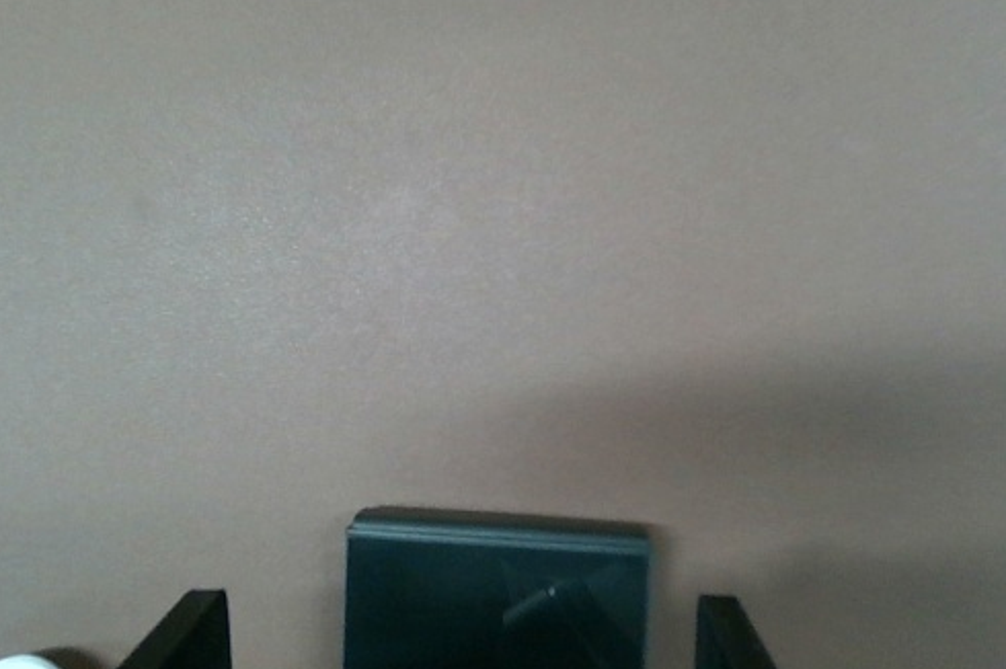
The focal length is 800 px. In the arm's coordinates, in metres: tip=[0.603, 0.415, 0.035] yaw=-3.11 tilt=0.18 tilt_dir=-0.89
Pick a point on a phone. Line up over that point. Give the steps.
Phone: pixel (499, 661)
Spot straight below the gripper: (488, 576)
Offset right in the picture: about 0.001 m
Offset up in the picture: about -0.021 m
Picture right, in the arm's axes = (cos(yaw), sin(yaw)) = (cos(-3.11), sin(-3.11)) = (-1.000, -0.032)
Picture up, in the arm's axes = (-sin(yaw), cos(yaw)) = (0.032, -1.000)
Move = offset right * picture right + offset up * picture up = 0.001 * (-1.000, -0.032) + (-0.021) * (0.032, -1.000) = (-0.002, 0.021) m
New position = tip + move = (0.603, 0.415) + (-0.002, 0.021) = (0.601, 0.436) m
Length of the move = sqrt((-0.002)^2 + 0.021^2) = 0.021 m
Already lined up (within 0.02 m)? 0.021 >= 0.02, so no
